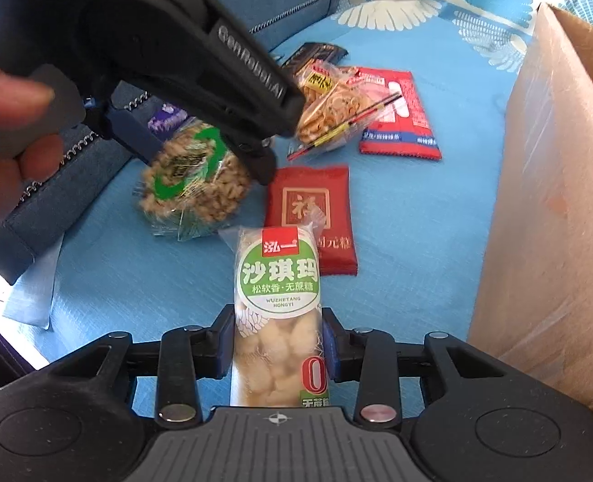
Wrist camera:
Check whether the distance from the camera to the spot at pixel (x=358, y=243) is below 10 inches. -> Yes.
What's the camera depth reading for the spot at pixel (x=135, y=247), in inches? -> About 8.2 inches.
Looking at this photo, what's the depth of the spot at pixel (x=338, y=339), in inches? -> About 3.9 inches.
